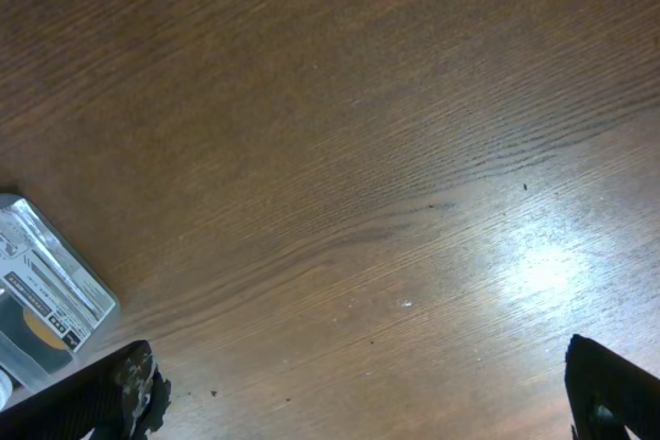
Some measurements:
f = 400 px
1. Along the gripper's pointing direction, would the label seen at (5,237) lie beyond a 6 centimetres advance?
yes
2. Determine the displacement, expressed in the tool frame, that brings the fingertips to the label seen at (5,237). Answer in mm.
left by 198, down by 33, forward by 128
